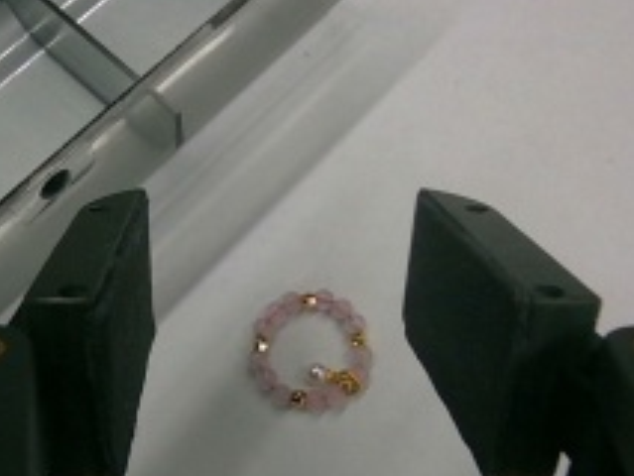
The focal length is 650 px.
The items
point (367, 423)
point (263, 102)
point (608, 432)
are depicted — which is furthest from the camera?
point (263, 102)

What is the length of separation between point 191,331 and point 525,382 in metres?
0.082

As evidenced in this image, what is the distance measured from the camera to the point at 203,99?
14.3cm

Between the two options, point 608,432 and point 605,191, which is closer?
point 608,432

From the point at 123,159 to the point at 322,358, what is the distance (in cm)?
6.1

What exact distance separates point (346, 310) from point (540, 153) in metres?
0.065

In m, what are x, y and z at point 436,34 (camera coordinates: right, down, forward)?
(0.031, -0.054, 0.179)

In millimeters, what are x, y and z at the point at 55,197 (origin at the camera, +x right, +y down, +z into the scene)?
(-47, -7, 111)

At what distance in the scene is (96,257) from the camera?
0.082 meters

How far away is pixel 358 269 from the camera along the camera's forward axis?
0.502 ft

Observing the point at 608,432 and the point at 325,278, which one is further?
the point at 325,278

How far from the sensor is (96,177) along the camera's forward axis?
0.397 ft

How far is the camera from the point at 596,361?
0.077 metres

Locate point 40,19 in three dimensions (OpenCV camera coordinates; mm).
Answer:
(-64, -51, 144)

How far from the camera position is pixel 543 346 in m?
0.078

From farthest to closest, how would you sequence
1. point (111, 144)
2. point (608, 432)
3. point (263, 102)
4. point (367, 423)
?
point (263, 102) → point (367, 423) → point (111, 144) → point (608, 432)

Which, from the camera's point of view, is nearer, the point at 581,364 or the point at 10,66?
the point at 581,364

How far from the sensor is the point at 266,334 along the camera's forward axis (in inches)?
5.66

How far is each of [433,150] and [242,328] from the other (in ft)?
0.216

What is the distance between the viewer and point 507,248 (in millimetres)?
89

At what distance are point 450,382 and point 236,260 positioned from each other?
6.9cm

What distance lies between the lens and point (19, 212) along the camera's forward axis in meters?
0.105

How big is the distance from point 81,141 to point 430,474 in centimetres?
9.8
